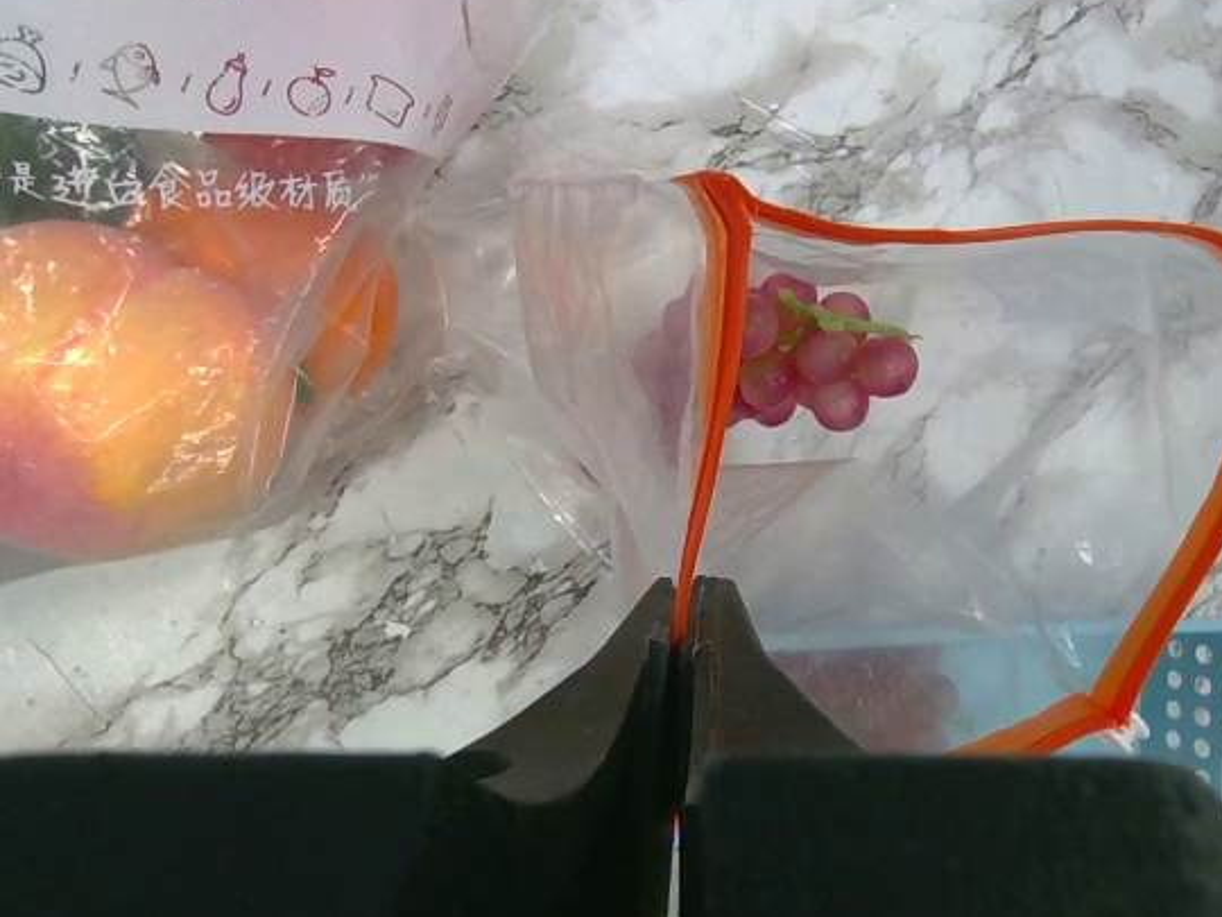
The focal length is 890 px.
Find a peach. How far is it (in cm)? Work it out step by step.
Location: (143, 390)
Endpoints: (148, 243), (148, 549)
Apparent size = 549 - 243 = 306 px
Actual size: about 7.3 cm
Distance from the camera = focal length * actual size / apparent size = 890 * 7.3 / 306 = 21.2 cm
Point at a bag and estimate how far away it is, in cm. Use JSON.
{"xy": [962, 453], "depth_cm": 41.3}
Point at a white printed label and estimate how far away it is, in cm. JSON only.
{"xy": [333, 35], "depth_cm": 20.5}
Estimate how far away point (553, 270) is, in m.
0.335
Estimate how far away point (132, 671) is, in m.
0.293
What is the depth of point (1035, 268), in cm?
42.7
